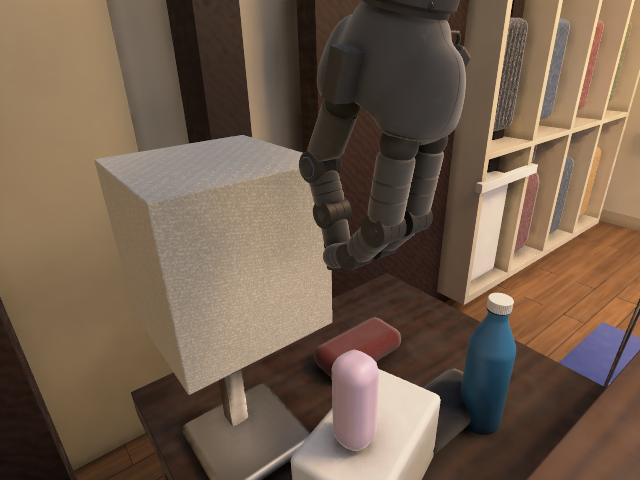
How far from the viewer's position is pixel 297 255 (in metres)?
0.479

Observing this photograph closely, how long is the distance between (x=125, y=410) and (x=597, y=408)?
1392mm

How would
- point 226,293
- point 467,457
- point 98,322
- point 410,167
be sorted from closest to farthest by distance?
point 410,167, point 226,293, point 467,457, point 98,322

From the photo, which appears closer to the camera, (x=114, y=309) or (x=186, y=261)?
(x=186, y=261)

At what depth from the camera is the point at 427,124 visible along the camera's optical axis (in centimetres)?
24.6

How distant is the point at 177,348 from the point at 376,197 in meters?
0.271

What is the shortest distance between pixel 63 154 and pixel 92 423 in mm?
860

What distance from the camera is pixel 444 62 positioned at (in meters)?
0.235

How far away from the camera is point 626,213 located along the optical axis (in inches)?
114.15

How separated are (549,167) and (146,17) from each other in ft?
6.511

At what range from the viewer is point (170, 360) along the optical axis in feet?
1.555

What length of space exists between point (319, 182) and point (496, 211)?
5.991 ft

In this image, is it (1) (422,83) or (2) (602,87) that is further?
(2) (602,87)

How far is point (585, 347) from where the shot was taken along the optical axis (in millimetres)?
1804

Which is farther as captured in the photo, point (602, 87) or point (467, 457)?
point (602, 87)

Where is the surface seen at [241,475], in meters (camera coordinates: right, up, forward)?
(-0.112, -0.337, 0.599)

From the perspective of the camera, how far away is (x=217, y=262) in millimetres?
416

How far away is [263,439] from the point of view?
65.2cm

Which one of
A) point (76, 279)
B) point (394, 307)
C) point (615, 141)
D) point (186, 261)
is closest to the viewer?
point (186, 261)

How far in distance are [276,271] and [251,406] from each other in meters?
0.354

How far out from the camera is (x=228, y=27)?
1.006 metres

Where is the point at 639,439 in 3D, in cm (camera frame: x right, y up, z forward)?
(33.8, -21.1, 44.3)

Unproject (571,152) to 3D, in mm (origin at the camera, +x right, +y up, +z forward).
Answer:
(1450, 505, 2415)
